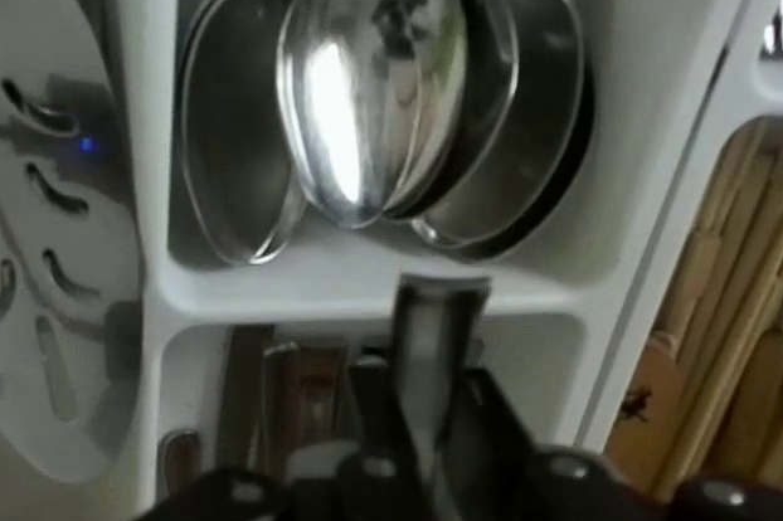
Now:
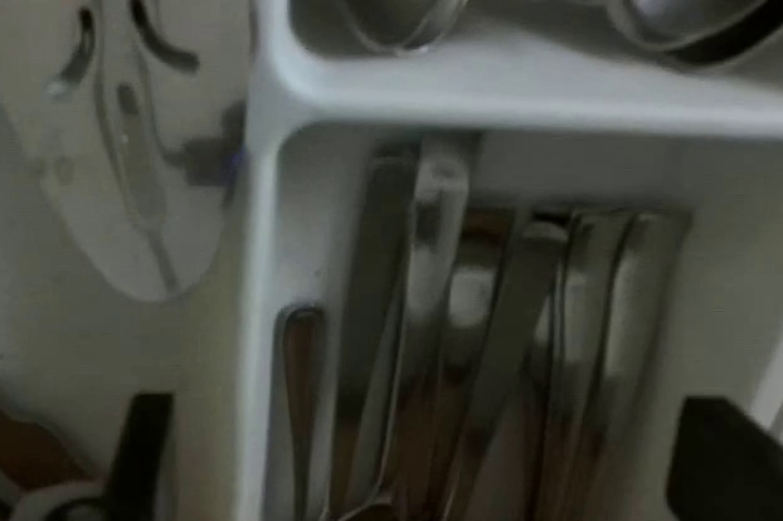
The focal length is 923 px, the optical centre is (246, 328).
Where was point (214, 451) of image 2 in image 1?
out of view
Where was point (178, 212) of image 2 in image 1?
[89, 408]
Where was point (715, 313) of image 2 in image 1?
hidden
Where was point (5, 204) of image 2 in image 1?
out of view
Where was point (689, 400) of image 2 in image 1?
moved
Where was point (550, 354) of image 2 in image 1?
hidden
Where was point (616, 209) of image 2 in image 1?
hidden
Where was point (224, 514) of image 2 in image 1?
out of view
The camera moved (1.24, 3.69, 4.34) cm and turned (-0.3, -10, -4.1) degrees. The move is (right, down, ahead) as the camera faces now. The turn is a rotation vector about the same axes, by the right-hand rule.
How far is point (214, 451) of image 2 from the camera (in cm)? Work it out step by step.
In image 1: out of view, so can't triangulate
Depth ~ 23.2 cm
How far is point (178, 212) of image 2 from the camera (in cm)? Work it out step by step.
In image 1: (89, 408)
Lens distortion: small
Corrected for the turn = (89, 408) rotated by (0.3, 10, 4.1) degrees = (246, 396)
Parallax in y = 396 - 212 = 184 px
Pixels from centre = 396 - 328 = 68 px
Depth = (focal length * move down - pixels from centre * move ahead) / parallax = (923 * 3.69 - 68 * 4.34) / 184 = (3405.87 - 295.12) / 184 = 3110.75 / 184 = 16.9 cm
